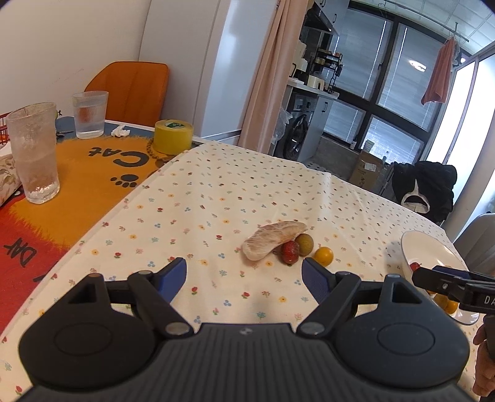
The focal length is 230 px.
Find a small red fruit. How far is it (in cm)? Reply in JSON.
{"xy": [291, 247], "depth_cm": 25.0}
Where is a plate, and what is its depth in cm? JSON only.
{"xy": [423, 249], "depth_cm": 32.0}
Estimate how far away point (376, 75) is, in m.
2.08
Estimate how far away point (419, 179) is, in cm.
98.8
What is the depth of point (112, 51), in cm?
79.9
